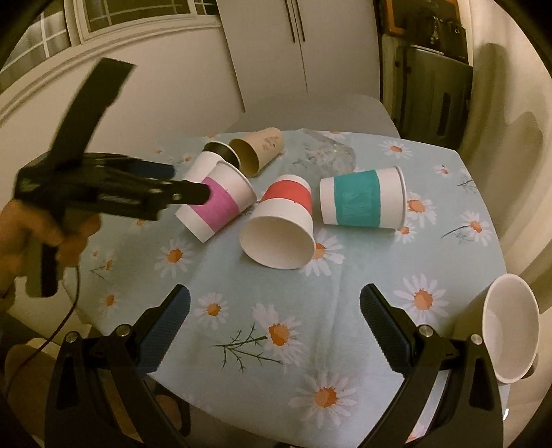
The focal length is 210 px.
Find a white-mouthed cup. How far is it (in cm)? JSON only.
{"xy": [276, 237], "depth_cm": 19.7}
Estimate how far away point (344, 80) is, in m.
1.085
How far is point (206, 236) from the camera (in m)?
0.251
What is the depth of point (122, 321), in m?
0.211
